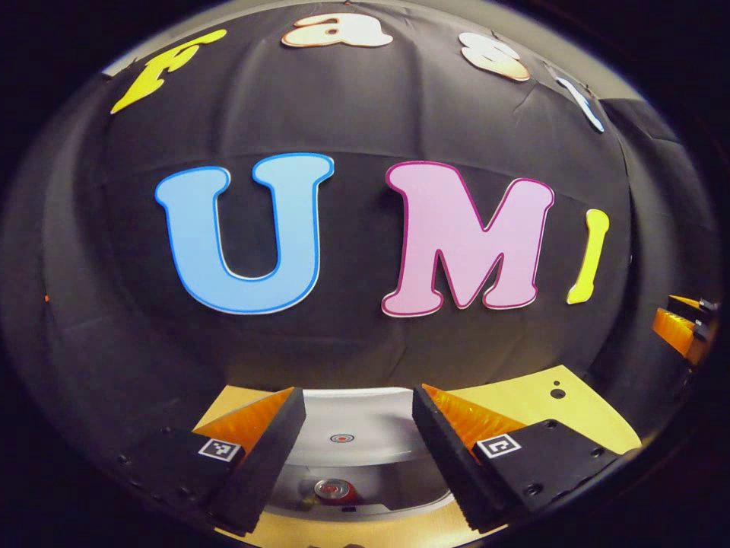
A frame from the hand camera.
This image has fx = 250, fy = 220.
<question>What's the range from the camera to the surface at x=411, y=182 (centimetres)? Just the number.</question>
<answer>36.0</answer>
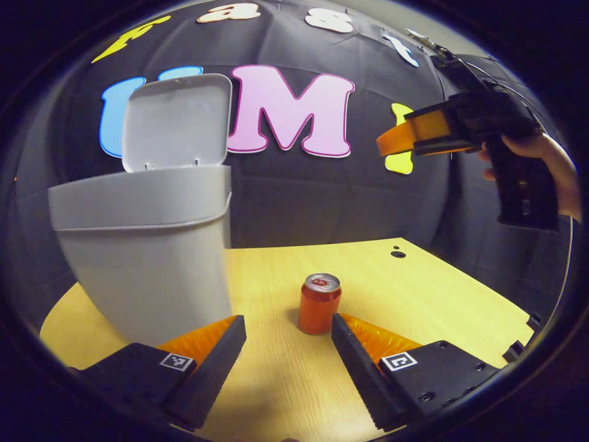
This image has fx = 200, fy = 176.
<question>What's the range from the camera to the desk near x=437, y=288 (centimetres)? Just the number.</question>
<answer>40.6</answer>
